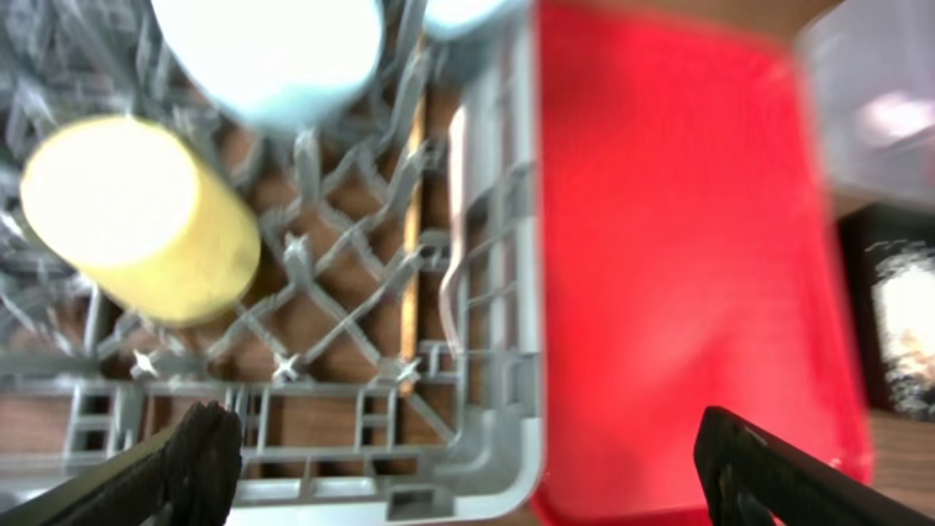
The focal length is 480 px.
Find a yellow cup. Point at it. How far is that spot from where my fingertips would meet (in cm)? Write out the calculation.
Where the fingertips would meet: pixel (463, 432), depth ~ 9.5 cm
Yellow cup: pixel (138, 218), depth ~ 17.1 cm
Forward = object depth - fingertip depth = 17.1 - 9.5 = 7.6 cm
Right of the fingertips ~ -11.9 cm
Down from the fingertips ~ -5.1 cm
Straight-line distance = sqrt(forward**2 + right**2 + down**2) = sqrt(7.6**2 + (-11.9)**2 + (-5.1)**2) = 15.0 cm
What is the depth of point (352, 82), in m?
0.24
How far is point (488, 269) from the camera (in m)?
0.29
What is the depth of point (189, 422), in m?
0.08
